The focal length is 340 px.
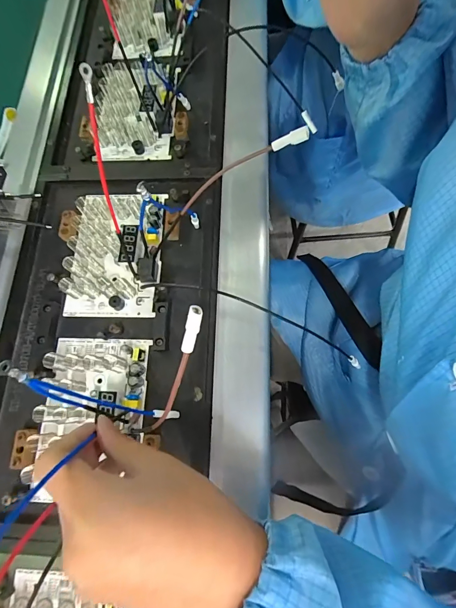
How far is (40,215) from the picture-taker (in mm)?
367

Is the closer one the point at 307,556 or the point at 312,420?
the point at 307,556

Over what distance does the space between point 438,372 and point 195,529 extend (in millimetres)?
170

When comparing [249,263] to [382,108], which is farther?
[249,263]

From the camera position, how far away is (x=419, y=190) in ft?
0.870

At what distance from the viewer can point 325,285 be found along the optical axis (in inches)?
19.39

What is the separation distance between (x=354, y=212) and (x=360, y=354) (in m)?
0.539

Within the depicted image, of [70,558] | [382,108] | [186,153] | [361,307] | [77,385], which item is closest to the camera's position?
[70,558]

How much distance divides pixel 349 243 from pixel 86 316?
0.946 m

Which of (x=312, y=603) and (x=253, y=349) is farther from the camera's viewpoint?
(x=253, y=349)

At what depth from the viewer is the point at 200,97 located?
397mm

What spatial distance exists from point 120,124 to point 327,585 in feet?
1.455

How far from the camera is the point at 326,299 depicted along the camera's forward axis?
0.484 metres

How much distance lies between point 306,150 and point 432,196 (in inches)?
17.93

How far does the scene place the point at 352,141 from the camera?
0.583 meters

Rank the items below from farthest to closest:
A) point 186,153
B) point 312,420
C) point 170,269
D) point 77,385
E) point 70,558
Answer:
1. point 312,420
2. point 186,153
3. point 170,269
4. point 77,385
5. point 70,558

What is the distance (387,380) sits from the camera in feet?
0.976

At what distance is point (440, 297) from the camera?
8.92 inches

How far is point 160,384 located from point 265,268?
14.9 cm

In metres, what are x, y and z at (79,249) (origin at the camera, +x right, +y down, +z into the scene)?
(-0.145, -0.054, 0.330)

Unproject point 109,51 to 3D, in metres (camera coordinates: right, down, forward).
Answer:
(-0.153, -0.324, 0.433)

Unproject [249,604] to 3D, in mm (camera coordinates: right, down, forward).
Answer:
(9, 131, 147)

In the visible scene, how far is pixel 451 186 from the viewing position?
0.763 feet
